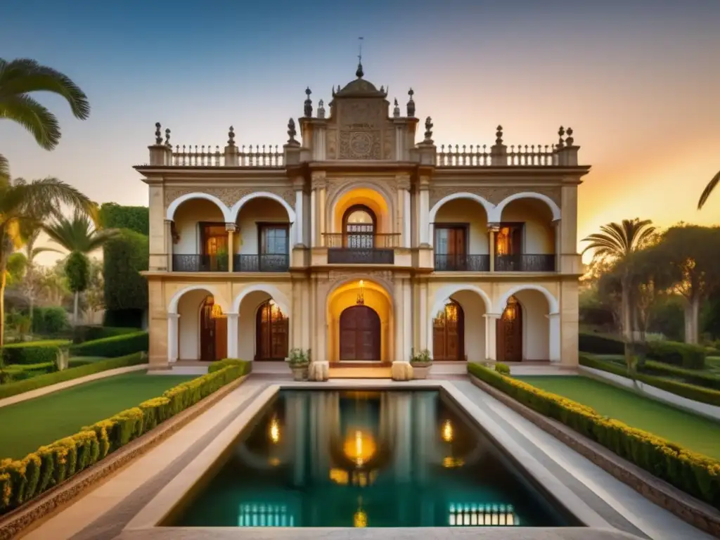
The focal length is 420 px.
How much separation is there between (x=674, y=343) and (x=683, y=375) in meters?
5.61

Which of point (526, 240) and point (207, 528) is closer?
point (207, 528)

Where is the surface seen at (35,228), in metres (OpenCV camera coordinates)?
(-14.63, -1.85, 18.94)

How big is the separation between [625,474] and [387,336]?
12.6 meters

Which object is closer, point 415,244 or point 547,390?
point 547,390

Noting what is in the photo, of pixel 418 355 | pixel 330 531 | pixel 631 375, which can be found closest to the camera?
pixel 330 531

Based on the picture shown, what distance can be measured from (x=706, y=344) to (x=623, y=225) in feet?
26.6

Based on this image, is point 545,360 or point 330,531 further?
point 545,360

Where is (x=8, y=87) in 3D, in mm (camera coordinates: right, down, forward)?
(-8268, -4287, 9867)

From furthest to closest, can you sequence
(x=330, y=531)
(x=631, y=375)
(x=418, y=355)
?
(x=418, y=355)
(x=631, y=375)
(x=330, y=531)

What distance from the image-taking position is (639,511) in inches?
238

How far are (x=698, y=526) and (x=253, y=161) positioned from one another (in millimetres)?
19533

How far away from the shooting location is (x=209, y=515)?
239 inches

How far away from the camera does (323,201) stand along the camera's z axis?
17203 millimetres

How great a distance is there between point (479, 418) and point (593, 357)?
1158 cm

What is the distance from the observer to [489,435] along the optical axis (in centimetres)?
957

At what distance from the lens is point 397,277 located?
1688 cm

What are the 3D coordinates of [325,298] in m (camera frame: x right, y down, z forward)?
(-1.37, 1.14, 16.81)

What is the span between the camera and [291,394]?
47.4 feet

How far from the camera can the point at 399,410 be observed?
12203mm

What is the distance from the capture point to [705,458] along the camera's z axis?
19.6 ft

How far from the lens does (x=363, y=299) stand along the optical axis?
1955 centimetres

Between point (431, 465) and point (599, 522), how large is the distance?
3013mm
